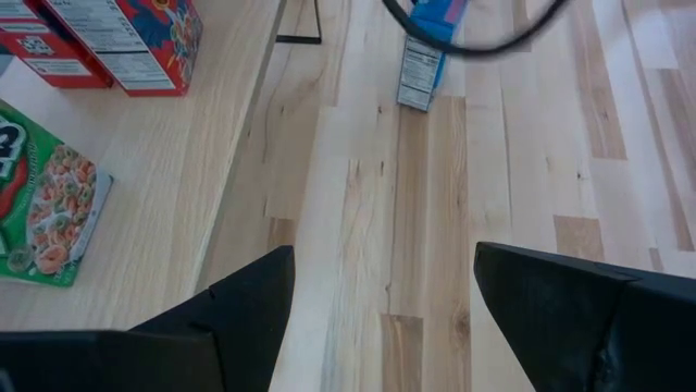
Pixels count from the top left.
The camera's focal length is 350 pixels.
Along the approach direction, how far must the gripper still advance to reach the green cereal box at (x=54, y=185)? Roughly is fine. Write numbers in words.

seventy-six millimetres

in gripper frame, up/down to the red cereal box at (x=138, y=33)? Roughly is fine. Write numbers in words.

seventy-seven millimetres up

left or right for the green cereal box at (x=54, y=185)

left

How far ahead along the tool axis is the red cereal box at (x=138, y=33) from the TCP? Roughly is fine. Write numbers in words.

one hundred twenty-four millimetres

